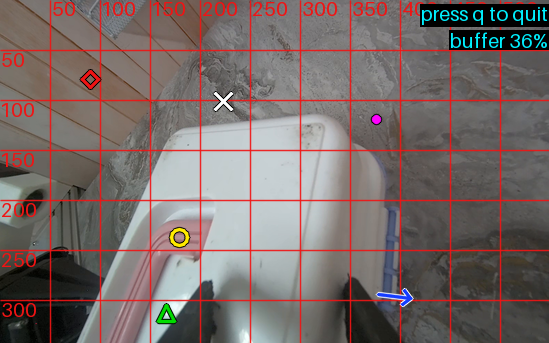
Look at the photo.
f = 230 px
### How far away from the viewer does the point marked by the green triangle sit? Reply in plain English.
11.5 centimeters.

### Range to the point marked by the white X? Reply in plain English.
The depth is 38.9 centimeters.

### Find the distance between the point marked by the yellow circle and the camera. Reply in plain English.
Close to 12.8 centimeters.

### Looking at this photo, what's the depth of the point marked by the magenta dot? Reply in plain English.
Close to 23.4 centimeters.

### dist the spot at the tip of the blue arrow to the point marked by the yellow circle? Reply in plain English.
16.1 centimeters

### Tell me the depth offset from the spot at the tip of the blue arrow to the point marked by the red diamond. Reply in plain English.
34.9 centimeters, approximately.

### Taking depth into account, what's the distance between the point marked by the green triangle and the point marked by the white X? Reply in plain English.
Just about 32.7 centimeters.

